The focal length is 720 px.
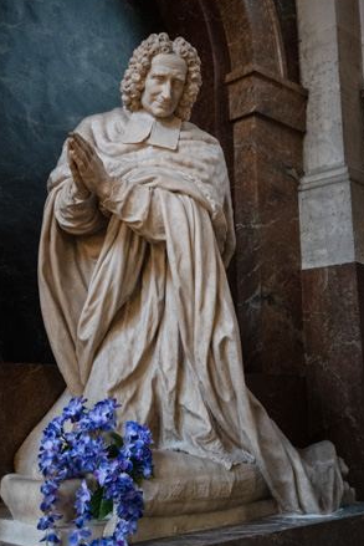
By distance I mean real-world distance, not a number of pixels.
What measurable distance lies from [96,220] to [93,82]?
2055 mm

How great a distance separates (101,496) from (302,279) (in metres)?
2.87

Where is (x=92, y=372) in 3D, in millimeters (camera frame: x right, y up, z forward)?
(-392, -434, 3166)

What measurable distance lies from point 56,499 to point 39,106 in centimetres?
298

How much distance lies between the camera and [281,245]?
4922 mm

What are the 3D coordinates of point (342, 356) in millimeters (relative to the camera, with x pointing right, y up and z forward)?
(1038, -537, 4722)

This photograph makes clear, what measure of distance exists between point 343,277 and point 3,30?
2.73m

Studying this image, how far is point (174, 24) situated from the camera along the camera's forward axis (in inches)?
211

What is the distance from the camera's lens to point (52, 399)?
334 centimetres

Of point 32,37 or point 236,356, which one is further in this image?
point 32,37

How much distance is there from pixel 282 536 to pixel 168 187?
5.03ft

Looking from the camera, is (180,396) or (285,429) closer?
(180,396)

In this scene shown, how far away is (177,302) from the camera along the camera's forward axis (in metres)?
3.18

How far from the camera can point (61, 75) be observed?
15.8 feet

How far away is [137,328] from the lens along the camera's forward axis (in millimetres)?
3237

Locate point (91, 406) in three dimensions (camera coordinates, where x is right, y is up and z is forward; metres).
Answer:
(-0.38, -0.56, 3.06)

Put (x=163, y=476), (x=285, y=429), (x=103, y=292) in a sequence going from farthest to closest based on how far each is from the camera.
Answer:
(x=285, y=429) > (x=103, y=292) > (x=163, y=476)

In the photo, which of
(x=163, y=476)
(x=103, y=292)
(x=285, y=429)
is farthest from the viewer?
(x=285, y=429)

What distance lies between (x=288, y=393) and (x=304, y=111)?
2073mm

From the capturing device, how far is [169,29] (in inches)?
213

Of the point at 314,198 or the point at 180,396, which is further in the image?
the point at 314,198

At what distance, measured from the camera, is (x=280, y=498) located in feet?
10.3

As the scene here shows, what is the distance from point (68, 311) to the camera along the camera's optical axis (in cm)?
326
